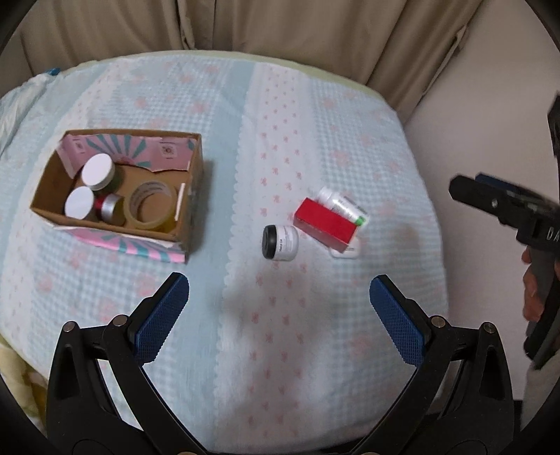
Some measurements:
With the camera turning leftward, would whatever is at the centre of the current view leave the shot later or earlier than the box at (170, 157)?
earlier
If the camera were level and pointing due north, would the box at (170, 157) be toward the east or west?
west
